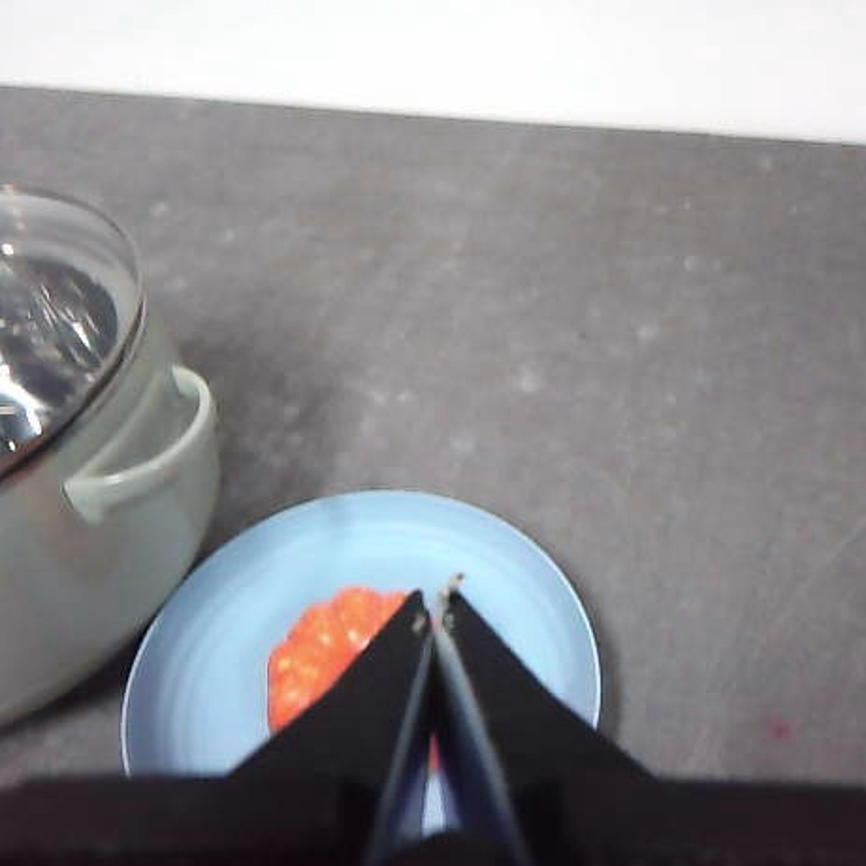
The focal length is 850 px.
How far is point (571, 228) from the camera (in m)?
0.631
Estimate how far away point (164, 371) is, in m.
0.365
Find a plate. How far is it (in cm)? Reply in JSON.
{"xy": [514, 603], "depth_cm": 40.1}
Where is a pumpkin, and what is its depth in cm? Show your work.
Position in the image: (322, 659)
Edges: (268, 706), (370, 588)
Apparent span = √((370 - 268)² + (706 - 588)²) = 156 px
True span ≈ 6.1 cm
Depth = focal length × true span / apparent span = 850 × 6.1 / 156 = 33.2 cm
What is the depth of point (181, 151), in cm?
77.1
